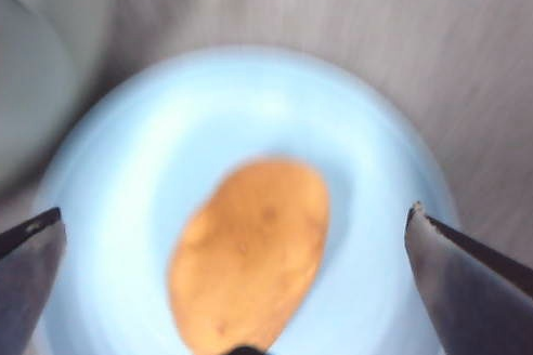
Operator: Would tapping the plate seen at 153,150 from the left move it closer to the middle of the image?
Robot: yes
Operator: Is the pixel column number of the plate seen at 153,150 higher than that of the image's centre column?
Robot: no
